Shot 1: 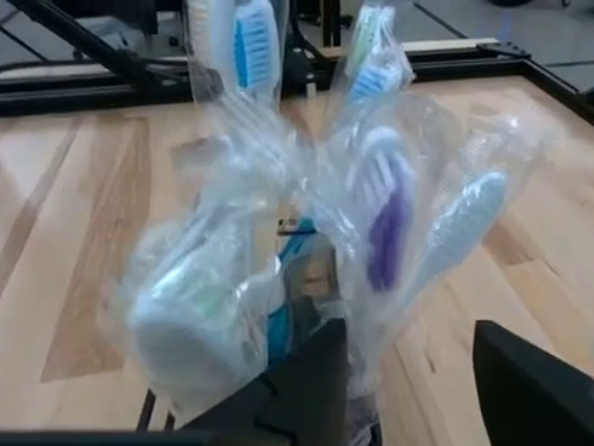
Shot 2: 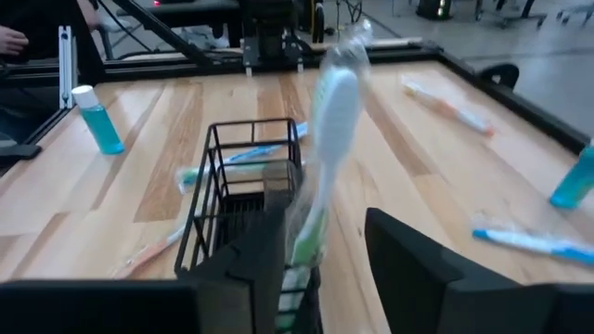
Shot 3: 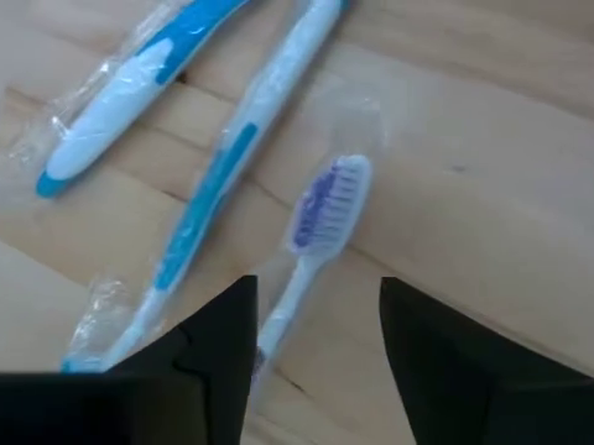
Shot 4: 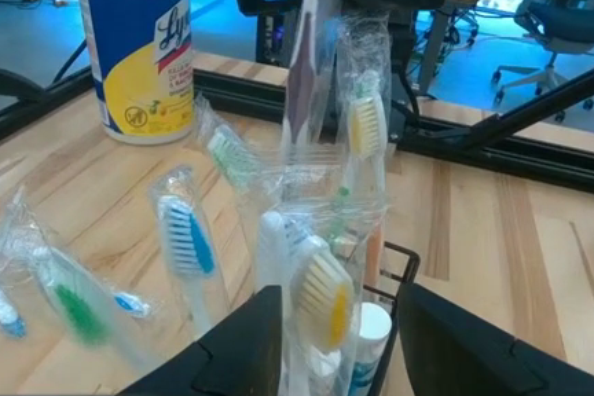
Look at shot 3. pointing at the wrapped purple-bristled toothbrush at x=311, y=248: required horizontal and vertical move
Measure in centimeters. left 0.2 / up 0.7
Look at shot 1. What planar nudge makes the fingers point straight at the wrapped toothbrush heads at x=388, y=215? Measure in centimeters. left 0.6 / up 2.7
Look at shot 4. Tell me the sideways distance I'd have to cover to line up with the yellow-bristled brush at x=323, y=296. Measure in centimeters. left 0.5
